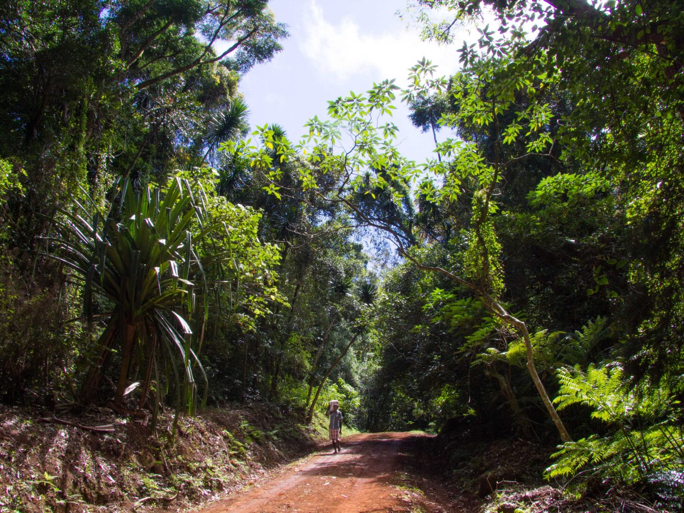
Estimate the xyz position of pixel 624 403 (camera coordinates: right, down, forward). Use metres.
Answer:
(3.18, 1.66, 4.95)

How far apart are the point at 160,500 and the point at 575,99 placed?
6656 millimetres

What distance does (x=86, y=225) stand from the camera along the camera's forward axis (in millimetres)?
6071

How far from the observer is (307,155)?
641 centimetres

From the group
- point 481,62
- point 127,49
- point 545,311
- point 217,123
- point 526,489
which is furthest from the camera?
point 217,123

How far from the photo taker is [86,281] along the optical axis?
506 cm

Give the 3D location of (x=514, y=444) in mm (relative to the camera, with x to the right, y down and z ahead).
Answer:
(3223, 3519, 8182)

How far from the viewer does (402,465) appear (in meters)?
10.4

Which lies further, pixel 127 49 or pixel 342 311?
pixel 342 311

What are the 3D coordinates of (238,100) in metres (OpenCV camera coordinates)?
(-4.20, -6.36, 17.60)

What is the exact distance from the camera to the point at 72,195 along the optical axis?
6.75 m

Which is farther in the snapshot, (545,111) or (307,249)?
(307,249)

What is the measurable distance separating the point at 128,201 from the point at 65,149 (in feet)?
6.49

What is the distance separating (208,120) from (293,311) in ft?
26.1

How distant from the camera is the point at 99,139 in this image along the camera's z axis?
8.17m

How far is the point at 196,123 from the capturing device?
1450 centimetres

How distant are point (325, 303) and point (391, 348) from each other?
528cm

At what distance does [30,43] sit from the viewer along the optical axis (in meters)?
7.71

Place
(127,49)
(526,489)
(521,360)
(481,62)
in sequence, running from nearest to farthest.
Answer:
1. (481,62)
2. (526,489)
3. (521,360)
4. (127,49)

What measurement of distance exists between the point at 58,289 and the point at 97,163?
3.43m

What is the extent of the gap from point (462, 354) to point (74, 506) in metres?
8.33

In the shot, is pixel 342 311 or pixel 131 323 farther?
pixel 342 311

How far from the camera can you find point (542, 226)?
10105 mm
